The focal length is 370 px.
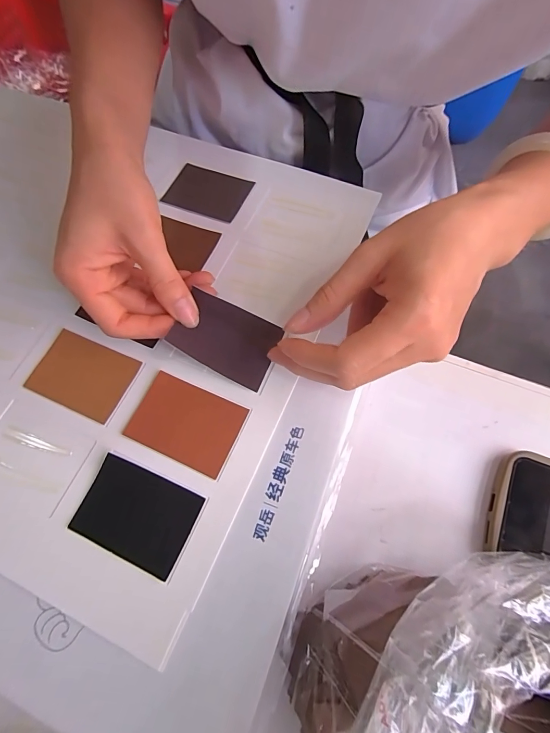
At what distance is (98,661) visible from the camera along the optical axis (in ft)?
0.63

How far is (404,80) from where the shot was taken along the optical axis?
0.24 metres

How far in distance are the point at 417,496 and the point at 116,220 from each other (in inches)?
9.99

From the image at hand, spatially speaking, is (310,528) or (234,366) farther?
(234,366)

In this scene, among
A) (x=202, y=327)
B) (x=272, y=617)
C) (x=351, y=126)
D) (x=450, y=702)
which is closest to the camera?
(x=450, y=702)

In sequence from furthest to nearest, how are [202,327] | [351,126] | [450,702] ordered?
[351,126] → [202,327] → [450,702]

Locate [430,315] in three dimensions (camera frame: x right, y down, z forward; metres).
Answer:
(0.071, -0.024, 0.168)

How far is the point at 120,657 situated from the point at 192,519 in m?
0.08

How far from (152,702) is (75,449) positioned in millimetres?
142

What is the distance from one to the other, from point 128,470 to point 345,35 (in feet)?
0.96

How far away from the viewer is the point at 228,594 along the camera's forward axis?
0.20 meters

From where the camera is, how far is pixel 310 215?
29.9cm

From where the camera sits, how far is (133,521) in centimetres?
21.6

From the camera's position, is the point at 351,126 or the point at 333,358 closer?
the point at 333,358

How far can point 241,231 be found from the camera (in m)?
0.29

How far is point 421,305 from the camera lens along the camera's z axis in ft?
0.55

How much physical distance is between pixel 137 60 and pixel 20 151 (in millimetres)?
143

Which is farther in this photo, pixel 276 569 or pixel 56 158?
pixel 56 158

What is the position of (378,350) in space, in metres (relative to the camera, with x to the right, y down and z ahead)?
(0.049, -0.008, 0.173)

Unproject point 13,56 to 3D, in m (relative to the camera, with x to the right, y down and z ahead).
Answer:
(-0.409, -0.486, 0.572)

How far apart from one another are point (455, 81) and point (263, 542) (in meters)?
0.30

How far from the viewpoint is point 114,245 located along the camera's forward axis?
0.21 metres

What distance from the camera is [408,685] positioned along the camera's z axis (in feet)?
0.48
